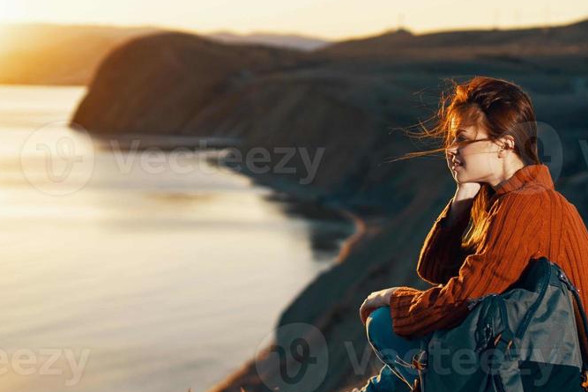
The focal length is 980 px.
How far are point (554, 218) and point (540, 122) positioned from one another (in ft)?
96.0

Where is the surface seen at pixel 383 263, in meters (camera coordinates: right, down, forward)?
(2.18, 1.64, 23.62)

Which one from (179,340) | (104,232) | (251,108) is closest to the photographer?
(179,340)

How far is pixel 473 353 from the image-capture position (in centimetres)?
357

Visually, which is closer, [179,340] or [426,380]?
[426,380]

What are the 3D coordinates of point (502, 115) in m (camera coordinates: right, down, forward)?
(0.82, -0.32, 3.82)

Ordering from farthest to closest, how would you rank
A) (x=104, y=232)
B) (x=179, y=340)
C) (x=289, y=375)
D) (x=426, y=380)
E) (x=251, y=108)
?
(x=251, y=108) → (x=104, y=232) → (x=179, y=340) → (x=289, y=375) → (x=426, y=380)

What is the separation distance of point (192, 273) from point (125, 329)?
23.5ft

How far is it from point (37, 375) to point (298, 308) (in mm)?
6974

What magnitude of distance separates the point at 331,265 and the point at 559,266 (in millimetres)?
26420

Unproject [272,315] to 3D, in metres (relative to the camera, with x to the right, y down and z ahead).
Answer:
(-0.49, 2.87, 23.53)

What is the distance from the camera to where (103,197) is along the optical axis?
157ft

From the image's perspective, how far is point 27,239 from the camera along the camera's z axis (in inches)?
1381

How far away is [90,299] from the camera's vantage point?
81.9 feet

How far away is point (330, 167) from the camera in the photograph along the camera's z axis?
5112cm

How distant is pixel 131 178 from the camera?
56.7 metres

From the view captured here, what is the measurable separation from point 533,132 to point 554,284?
647 millimetres

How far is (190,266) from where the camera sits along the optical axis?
98.3ft

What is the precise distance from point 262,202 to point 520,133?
4218cm

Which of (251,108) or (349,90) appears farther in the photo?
(251,108)

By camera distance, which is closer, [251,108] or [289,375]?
[289,375]

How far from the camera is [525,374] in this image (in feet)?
11.7

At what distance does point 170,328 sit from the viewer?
21.9 meters
